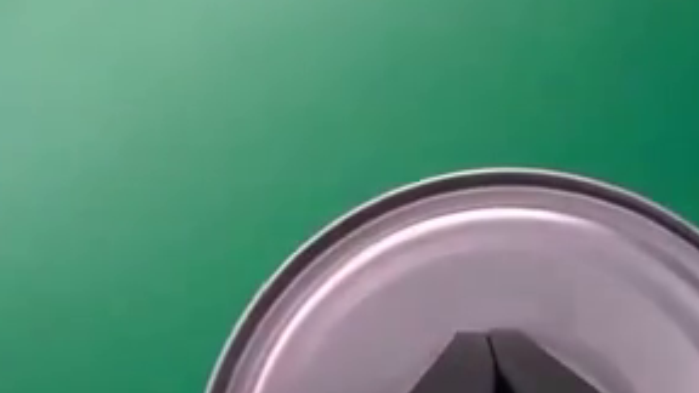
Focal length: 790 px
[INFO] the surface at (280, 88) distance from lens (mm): 136
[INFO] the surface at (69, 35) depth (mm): 152
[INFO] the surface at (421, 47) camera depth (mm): 130
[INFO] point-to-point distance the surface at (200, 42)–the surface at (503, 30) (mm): 53
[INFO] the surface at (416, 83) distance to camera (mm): 129
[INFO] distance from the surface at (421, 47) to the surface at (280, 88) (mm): 25
